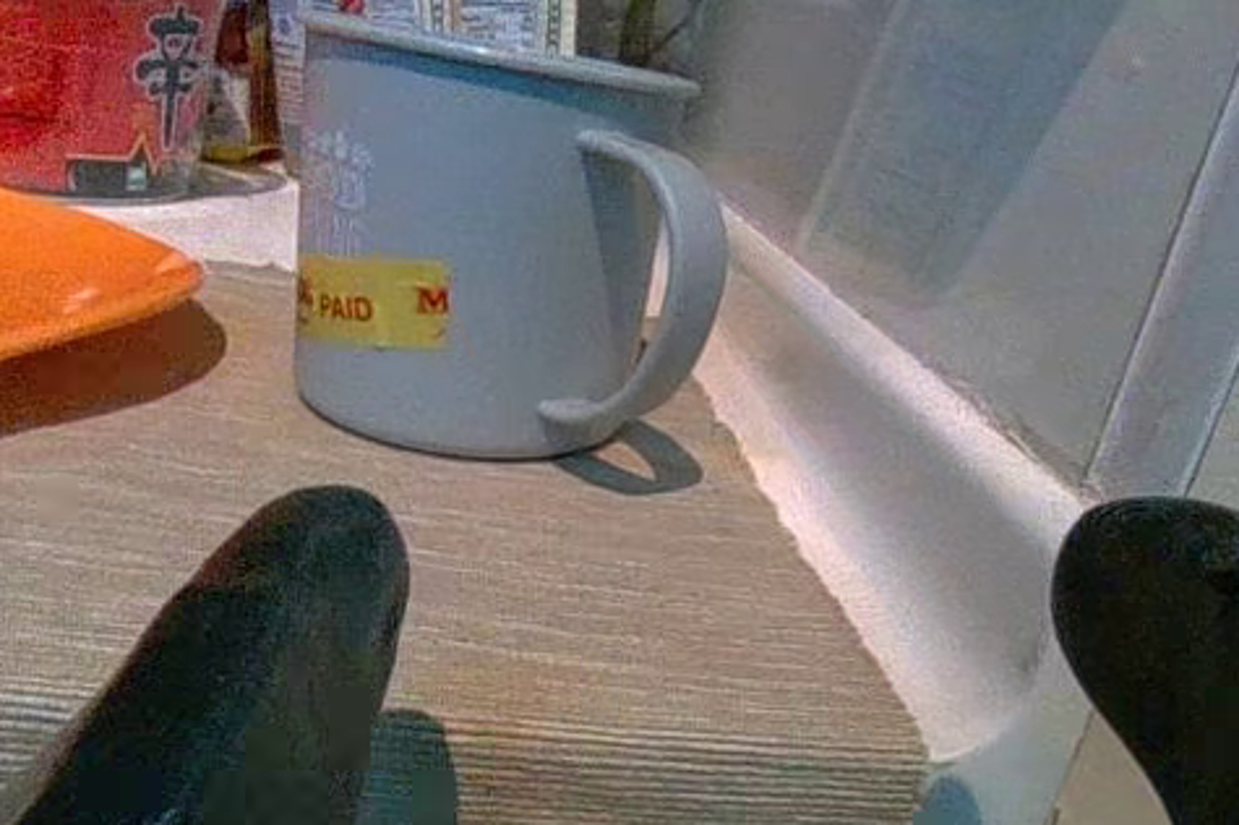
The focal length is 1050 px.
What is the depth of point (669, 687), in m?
0.16
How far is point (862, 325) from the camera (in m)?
0.26
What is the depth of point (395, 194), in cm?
20.0
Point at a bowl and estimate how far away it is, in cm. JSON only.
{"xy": [32, 61], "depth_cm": 35.7}
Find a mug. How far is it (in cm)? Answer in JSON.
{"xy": [486, 189], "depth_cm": 19.9}
